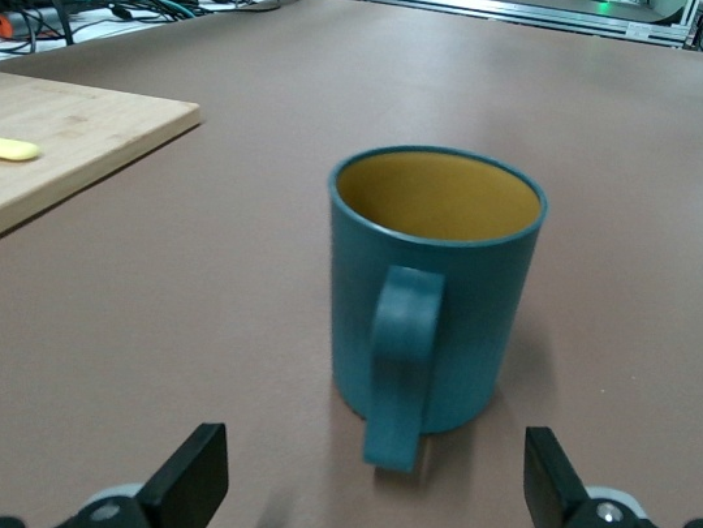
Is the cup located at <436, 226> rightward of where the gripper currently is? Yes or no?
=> yes
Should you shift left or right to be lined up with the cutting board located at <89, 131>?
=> Hmm, left.
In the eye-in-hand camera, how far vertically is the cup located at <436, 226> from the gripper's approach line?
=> Target offset 6.4 cm up.
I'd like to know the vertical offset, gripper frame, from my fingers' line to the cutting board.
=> Jog 13.0 cm up.
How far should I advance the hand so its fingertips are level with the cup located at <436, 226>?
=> That'd be 7.0 cm.
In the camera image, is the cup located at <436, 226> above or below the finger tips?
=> In the camera image, the cup located at <436, 226> is above the finger tips.
